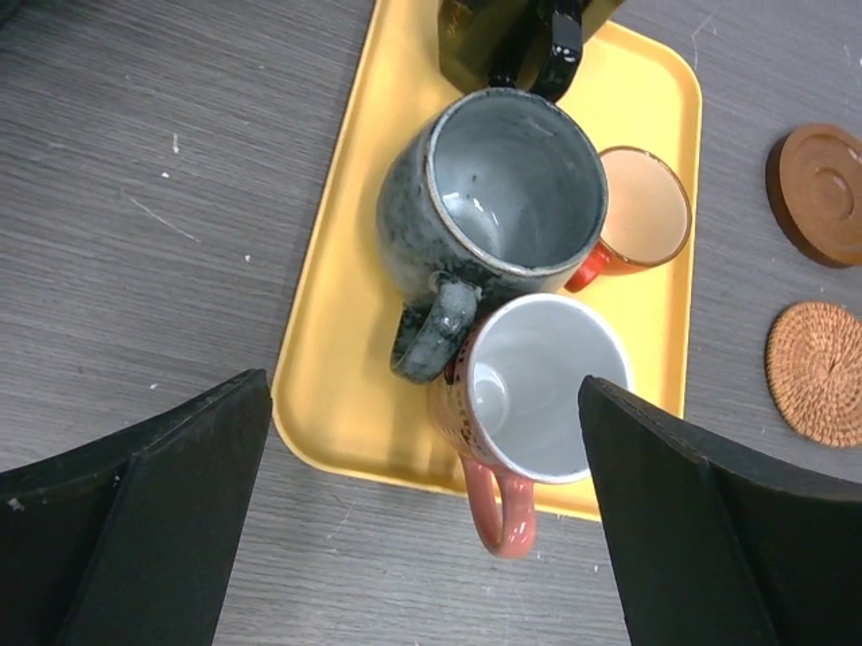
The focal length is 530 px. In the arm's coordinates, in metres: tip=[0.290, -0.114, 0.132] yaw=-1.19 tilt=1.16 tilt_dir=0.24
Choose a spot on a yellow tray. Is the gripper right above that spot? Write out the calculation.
Yellow tray: pixel (354, 420)
Where the gripper would land: (347, 415)
Gap right in the picture ≈ 0.003 m
Gap up in the picture ≈ -0.002 m
Picture right, in the arm's axes = (cos(yaw), sin(yaw)) = (cos(-1.19), sin(-1.19)) = (0.372, -0.928)
Picture up, in the arm's axes = (-sin(yaw), cos(yaw)) = (0.928, 0.372)
Move = gap right · picture right + gap up · picture up = 0.003 · (0.372, -0.928) + (-0.002) · (0.928, 0.372) = (-0.001, -0.004) m
Goal = tip + move = (0.290, -0.114) + (-0.001, -0.004) = (0.289, -0.118) m
Length of the move = √((-0.001)² + (-0.004)²) = 0.004 m
Lined up (within 0.02 m)? 0.004 < 0.02, so yes
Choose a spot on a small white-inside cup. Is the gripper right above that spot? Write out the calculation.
Small white-inside cup: pixel (543, 342)
Where the gripper would land: (347, 415)
Gap right in the picture ≈ 0.073 m
Gap up in the picture ≈ 0.030 m
Picture right, in the arm's axes = (cos(yaw), sin(yaw)) = (cos(-1.19), sin(-1.19)) = (0.372, -0.928)
Picture up, in the arm's axes = (-sin(yaw), cos(yaw)) = (0.928, 0.372)
Move = gap right · picture right + gap up · picture up = 0.073 · (0.372, -0.928) + 0.030 · (0.928, 0.372) = (0.055, -0.057) m
Goal = tip + move = (0.290, -0.114) + (0.055, -0.057) = (0.345, -0.171) m
Length of the move = √(0.055² + (-0.057)²) = 0.079 m
Lined up (within 0.02 m)? 0.079 ≥ 0.02, so no
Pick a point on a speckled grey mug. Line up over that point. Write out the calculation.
Speckled grey mug: pixel (492, 202)
Where the gripper would land: (347, 415)
Gap right in the picture ≈ 0.068 m
Gap up in the picture ≈ 0.114 m
Picture right, in the arm's axes = (cos(yaw), sin(yaw)) = (cos(-1.19), sin(-1.19)) = (0.372, -0.928)
Picture up, in the arm's axes = (-sin(yaw), cos(yaw)) = (0.928, 0.372)
Move = gap right · picture right + gap up · picture up = 0.068 · (0.372, -0.928) + 0.114 · (0.928, 0.372) = (0.131, -0.021) m
Goal = tip + move = (0.290, -0.114) + (0.131, -0.021) = (0.421, -0.135) m
Length of the move = √(0.131² + (-0.021)²) = 0.133 m
Lined up before moving (within 0.02 m)? 0.133 ≥ 0.02, so no
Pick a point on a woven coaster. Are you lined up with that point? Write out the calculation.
Woven coaster: pixel (815, 337)
Where the gripper would land: (347, 415)
Gap right in the picture ≈ 0.308 m
Gap up in the picture ≈ 0.062 m
Picture right, in the arm's axes = (cos(yaw), sin(yaw)) = (cos(-1.19), sin(-1.19)) = (0.372, -0.928)
Picture up, in the arm's axes = (-sin(yaw), cos(yaw)) = (0.928, 0.372)
Move = gap right · picture right + gap up · picture up = 0.308 · (0.372, -0.928) + 0.062 · (0.928, 0.372) = (0.172, -0.263) m
Goal = tip + move = (0.290, -0.114) + (0.172, -0.263) = (0.462, -0.377) m
Length of the move = √(0.172² + (-0.263)²) = 0.314 m
Lined up (within 0.02 m)? 0.314 ≥ 0.02, so no
